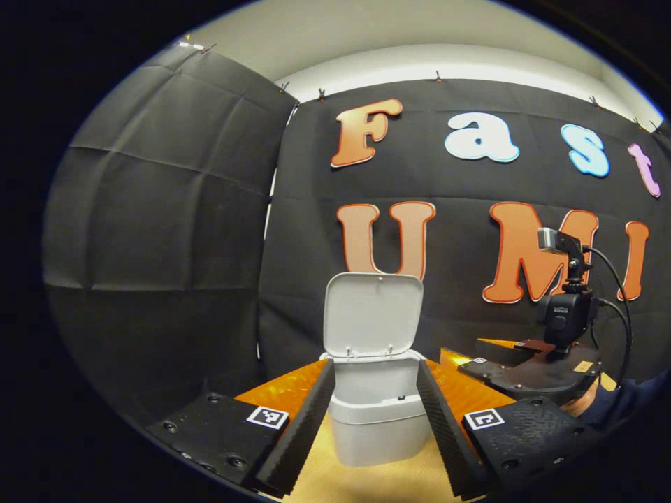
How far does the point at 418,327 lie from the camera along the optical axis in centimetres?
66.2

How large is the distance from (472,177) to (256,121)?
0.89m

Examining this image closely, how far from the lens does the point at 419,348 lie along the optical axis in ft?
2.17

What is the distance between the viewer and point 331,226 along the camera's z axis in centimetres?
84.5

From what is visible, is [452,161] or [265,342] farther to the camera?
[265,342]

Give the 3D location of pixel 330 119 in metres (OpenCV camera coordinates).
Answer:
(-0.054, -0.712, 0.896)

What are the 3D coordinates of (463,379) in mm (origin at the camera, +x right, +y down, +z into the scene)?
(71, 87, 95)

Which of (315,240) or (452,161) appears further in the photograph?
(315,240)

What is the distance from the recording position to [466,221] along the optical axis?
0.58m

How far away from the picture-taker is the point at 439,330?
62.2 centimetres

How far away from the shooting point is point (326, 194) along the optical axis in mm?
866

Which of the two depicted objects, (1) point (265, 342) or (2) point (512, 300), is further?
(1) point (265, 342)

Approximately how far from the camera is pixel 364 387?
458 millimetres

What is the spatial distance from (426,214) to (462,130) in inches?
15.69

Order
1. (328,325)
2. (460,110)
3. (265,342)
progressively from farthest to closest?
(265,342), (460,110), (328,325)

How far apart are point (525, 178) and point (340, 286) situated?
65.7 centimetres

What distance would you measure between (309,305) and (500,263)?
696mm

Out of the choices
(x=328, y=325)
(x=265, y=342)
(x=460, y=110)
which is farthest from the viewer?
(x=265, y=342)

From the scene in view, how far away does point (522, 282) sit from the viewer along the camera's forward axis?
0.47m

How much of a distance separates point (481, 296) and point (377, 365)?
1.262ft

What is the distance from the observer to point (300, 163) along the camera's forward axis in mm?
907

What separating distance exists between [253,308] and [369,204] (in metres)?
0.64

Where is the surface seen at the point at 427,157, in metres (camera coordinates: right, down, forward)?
(0.298, -0.367, 0.651)
